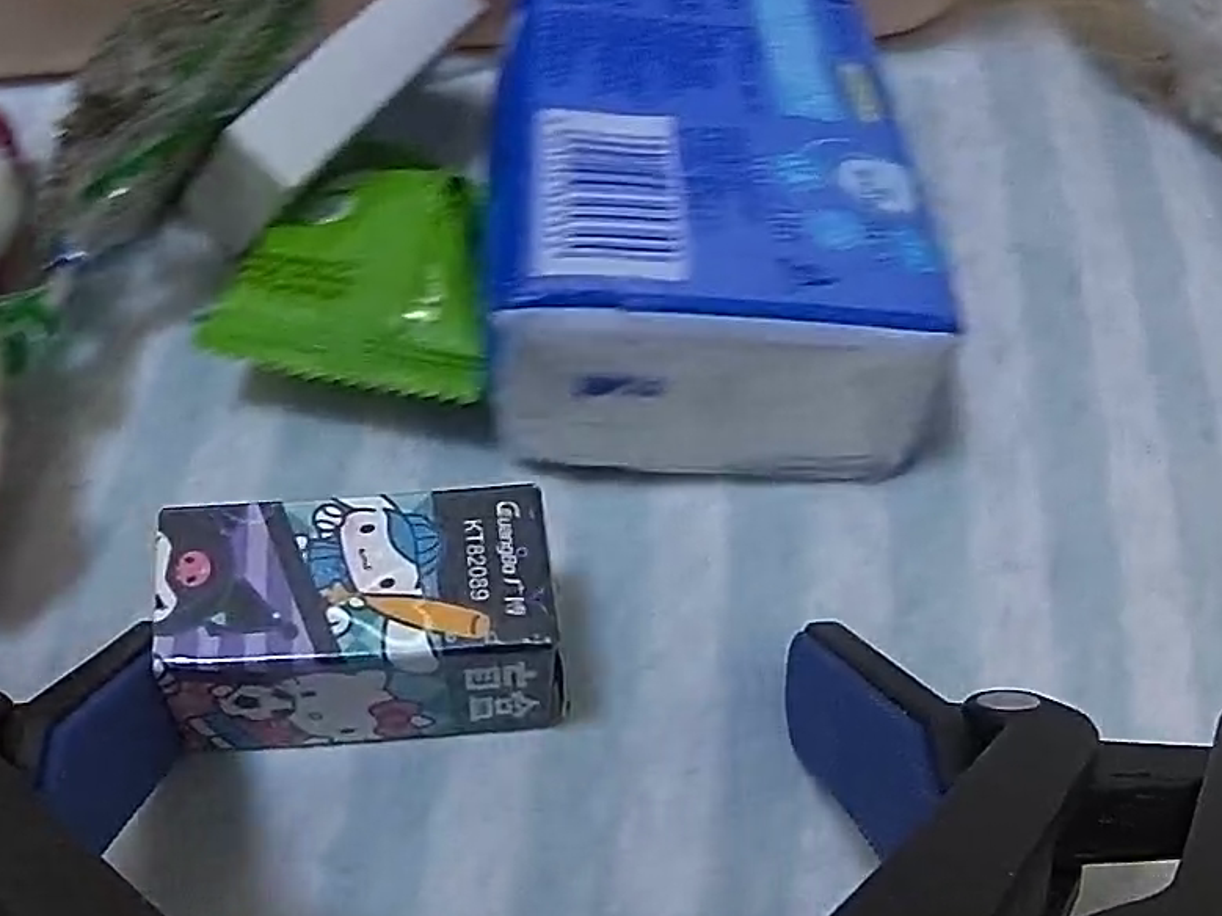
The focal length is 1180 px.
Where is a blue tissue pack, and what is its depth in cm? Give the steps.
Location: (701, 231)
Opposite edges: (487, 205), (937, 228)
Apparent size = sqrt((937 - 487)**2 + (228 - 205)**2) = 451 px
Physical size ~ 6.8 cm
Depth = focal length * physical size / apparent size = 1180 * 6.8 / 451 = 17.8 cm
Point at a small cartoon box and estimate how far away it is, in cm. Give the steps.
Location: (356, 623)
Opposite edges: (154, 633), (553, 606)
Apparent size = sqrt((553 - 154)**2 + (633 - 606)**2) = 400 px
Physical size ~ 4.4 cm
Depth = focal length * physical size / apparent size = 1180 * 4.4 / 400 = 13.0 cm
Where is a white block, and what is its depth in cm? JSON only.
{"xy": [344, 99], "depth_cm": 19.6}
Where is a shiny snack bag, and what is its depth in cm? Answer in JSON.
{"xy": [178, 88], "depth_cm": 18.4}
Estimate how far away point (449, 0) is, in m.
0.21
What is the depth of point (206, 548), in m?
0.13
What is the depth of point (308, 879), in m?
0.14
